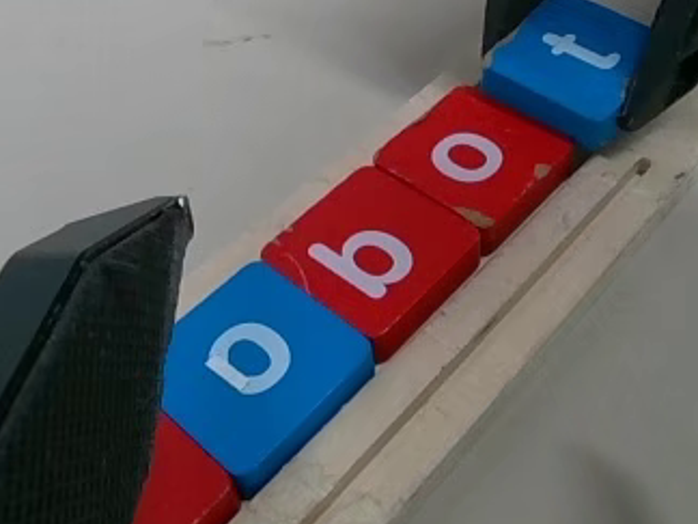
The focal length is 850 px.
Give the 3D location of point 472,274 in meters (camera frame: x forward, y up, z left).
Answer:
(0.158, -0.002, -0.023)

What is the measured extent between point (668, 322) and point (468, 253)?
38 millimetres

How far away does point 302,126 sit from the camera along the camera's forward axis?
0.634 ft

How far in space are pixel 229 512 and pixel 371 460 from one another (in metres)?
0.023

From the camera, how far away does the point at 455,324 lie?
149 millimetres

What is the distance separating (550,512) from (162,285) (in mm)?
71

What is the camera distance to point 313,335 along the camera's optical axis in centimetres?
14.3

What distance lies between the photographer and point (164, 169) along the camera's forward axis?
0.620 ft

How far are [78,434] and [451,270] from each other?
8.8 centimetres

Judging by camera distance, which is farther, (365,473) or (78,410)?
(365,473)

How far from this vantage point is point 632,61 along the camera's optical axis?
0.172m

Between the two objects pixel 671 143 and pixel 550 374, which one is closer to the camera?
pixel 550 374

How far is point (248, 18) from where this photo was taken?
8.76 inches

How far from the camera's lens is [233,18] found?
0.732 ft

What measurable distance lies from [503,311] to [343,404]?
33 mm

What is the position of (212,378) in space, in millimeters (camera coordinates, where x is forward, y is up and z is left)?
(140, -18, 21)

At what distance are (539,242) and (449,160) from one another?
24mm

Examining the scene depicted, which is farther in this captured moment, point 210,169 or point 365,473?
point 210,169

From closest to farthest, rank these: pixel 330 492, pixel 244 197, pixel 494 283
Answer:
pixel 330 492 → pixel 494 283 → pixel 244 197

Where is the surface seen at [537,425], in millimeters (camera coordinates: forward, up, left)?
(139, -26, -31)

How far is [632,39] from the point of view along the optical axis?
0.176m

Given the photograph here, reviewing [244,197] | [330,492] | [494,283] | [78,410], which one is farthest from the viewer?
[244,197]

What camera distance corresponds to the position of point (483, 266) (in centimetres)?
15.7
